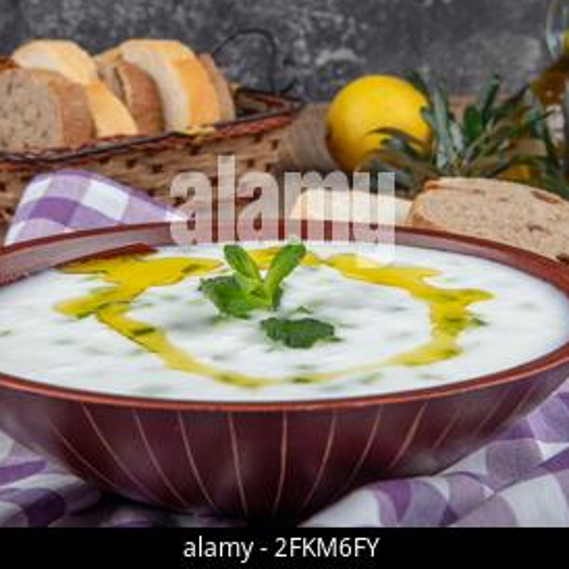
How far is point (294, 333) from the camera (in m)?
0.780
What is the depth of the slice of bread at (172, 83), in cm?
133.0
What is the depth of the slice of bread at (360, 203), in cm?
114.6
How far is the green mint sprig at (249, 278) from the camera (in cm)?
82.6
